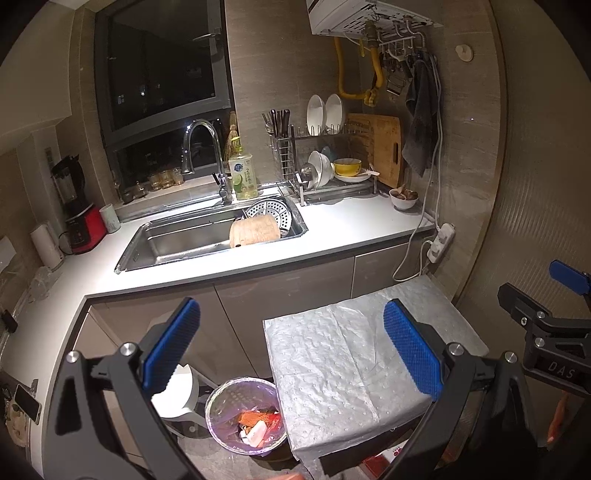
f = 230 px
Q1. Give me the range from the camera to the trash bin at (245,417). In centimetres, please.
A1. 62.5 centimetres

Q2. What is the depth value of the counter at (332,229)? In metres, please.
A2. 0.750 metres

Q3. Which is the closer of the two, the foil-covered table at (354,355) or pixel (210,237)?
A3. The foil-covered table at (354,355)

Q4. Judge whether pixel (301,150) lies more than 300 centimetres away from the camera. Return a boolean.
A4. False

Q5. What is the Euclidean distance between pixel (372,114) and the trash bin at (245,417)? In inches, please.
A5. 52.8 inches

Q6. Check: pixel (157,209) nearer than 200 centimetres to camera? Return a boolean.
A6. True

